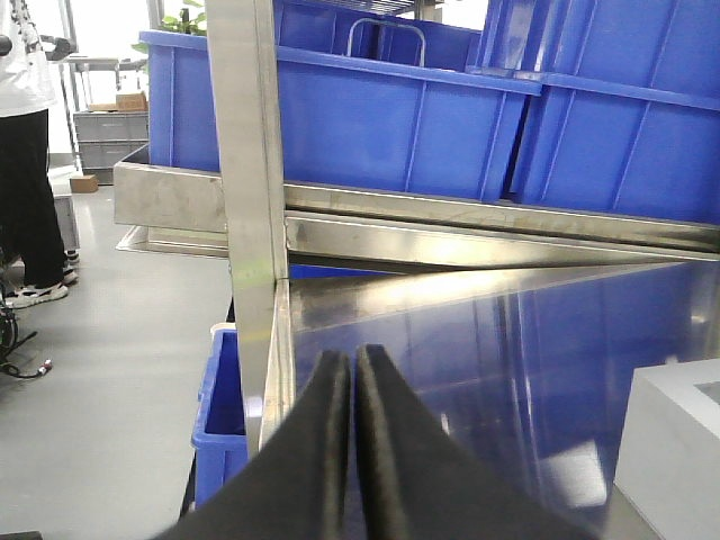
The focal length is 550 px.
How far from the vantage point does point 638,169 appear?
28.73 inches

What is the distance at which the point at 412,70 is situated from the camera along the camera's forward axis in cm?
64.7

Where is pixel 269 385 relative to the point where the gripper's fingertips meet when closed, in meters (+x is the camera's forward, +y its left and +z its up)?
(0.322, 0.062, -0.080)

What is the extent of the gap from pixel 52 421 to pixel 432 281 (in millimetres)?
1462

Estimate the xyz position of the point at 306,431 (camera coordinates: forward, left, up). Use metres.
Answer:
(0.084, 0.006, -0.028)

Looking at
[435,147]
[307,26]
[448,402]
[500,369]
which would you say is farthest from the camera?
[307,26]

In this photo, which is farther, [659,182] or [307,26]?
[307,26]

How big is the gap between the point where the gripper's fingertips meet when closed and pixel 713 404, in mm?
249

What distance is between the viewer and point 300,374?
17.99 inches

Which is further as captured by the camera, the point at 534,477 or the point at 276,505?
the point at 534,477

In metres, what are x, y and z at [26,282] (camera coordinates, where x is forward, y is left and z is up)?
(2.458, 1.408, -0.158)

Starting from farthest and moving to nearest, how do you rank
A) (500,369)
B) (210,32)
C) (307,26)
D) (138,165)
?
(307,26)
(138,165)
(210,32)
(500,369)

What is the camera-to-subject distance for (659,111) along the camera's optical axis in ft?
2.304

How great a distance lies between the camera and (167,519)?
1291 mm

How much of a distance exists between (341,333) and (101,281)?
7.686ft

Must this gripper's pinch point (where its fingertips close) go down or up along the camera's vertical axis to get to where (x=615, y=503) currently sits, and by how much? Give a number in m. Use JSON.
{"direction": "down", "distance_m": 0.114}

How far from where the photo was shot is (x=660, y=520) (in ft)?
0.962

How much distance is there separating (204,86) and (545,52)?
1.389 ft

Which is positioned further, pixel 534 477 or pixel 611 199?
pixel 611 199

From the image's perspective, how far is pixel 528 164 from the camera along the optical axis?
728 mm

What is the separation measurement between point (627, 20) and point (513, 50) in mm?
171

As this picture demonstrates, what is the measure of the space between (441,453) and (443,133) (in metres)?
0.643

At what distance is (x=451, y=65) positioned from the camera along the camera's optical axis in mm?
1549

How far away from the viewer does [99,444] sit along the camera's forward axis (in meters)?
1.534

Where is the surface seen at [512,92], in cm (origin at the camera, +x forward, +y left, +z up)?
(67.3, -19.9, 18.6)

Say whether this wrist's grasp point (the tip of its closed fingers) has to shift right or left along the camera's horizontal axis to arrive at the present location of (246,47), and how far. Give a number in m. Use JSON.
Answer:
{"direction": "left", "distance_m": 0.100}

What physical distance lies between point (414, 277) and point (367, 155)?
0.548 ft
